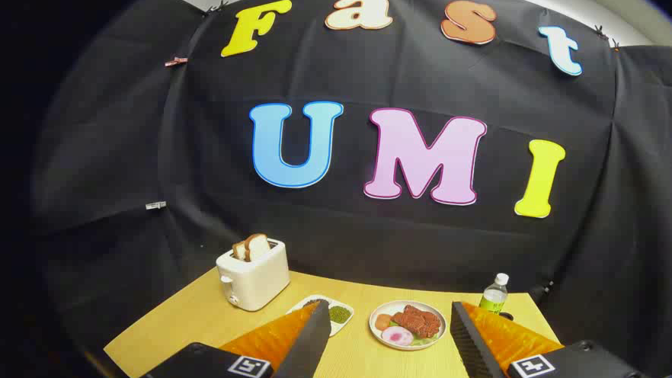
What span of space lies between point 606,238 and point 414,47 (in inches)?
40.67

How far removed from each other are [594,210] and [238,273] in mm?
1220

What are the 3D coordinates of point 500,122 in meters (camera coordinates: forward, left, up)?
(0.587, -0.458, 0.238)

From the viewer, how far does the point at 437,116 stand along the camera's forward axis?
625 mm

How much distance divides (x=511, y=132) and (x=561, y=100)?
0.27 meters

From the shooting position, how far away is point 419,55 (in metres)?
0.60

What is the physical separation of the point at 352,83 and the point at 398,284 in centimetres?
74.8

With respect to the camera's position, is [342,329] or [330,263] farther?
[330,263]

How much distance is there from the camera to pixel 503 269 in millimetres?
681

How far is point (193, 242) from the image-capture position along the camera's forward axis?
957 millimetres

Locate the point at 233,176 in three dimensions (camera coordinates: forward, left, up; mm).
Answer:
(821, 360, 55)

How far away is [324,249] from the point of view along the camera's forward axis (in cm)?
80.1

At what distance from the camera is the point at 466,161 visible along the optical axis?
0.63 meters

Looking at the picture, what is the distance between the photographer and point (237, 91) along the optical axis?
755mm

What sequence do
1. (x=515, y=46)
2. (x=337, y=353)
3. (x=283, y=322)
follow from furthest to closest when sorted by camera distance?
1. (x=515, y=46)
2. (x=337, y=353)
3. (x=283, y=322)

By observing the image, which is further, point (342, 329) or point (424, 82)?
point (424, 82)

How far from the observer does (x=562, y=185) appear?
0.57 meters

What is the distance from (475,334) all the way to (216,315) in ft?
2.34

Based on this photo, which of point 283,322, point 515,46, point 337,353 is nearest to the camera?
point 283,322

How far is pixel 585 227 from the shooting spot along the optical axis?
0.59 m

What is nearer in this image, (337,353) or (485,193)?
(337,353)

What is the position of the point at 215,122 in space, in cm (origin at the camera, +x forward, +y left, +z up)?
(79.9, 44.8, 27.6)

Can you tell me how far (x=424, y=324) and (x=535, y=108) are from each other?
2.604ft
